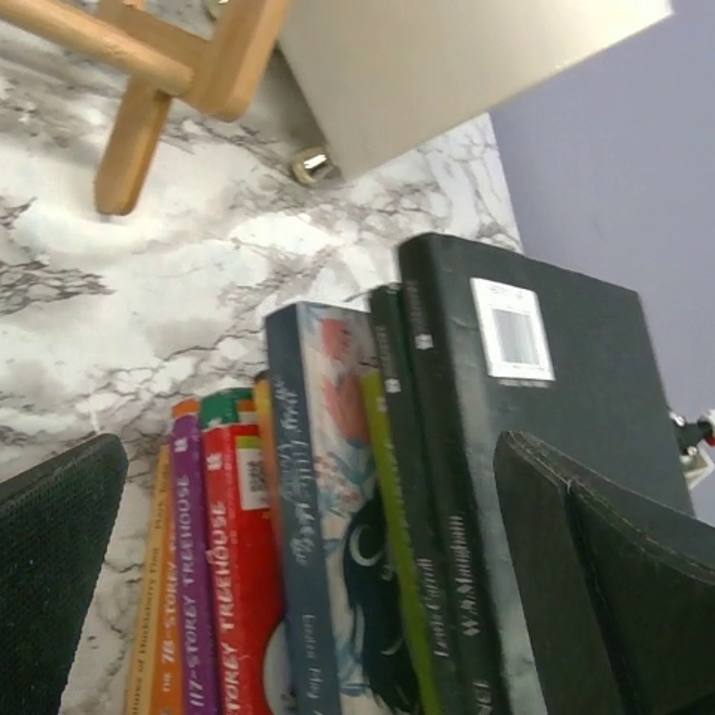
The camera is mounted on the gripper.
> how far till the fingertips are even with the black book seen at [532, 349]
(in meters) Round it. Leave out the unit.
0.06
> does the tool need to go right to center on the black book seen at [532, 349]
yes
